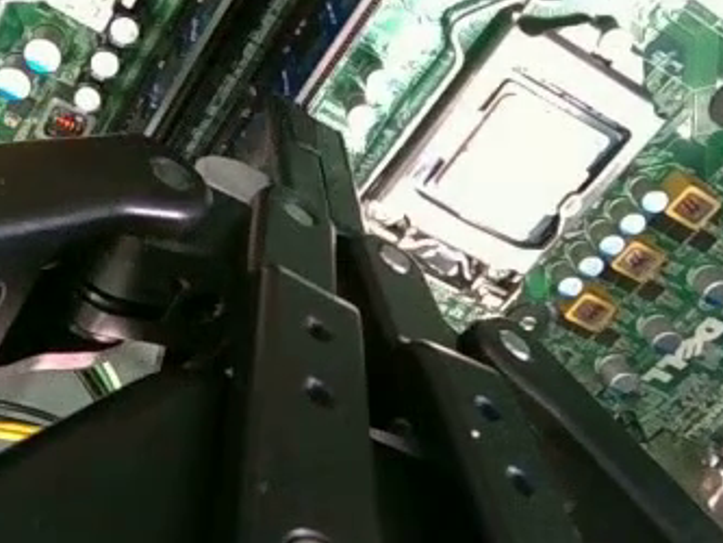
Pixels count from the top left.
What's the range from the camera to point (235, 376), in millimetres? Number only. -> 88
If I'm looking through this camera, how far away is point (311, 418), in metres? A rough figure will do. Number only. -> 0.08
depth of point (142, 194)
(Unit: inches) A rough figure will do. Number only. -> 4
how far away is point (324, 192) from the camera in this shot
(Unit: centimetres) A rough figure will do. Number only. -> 14
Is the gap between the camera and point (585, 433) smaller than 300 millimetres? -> Yep.
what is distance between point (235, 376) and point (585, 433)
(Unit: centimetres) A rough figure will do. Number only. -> 5
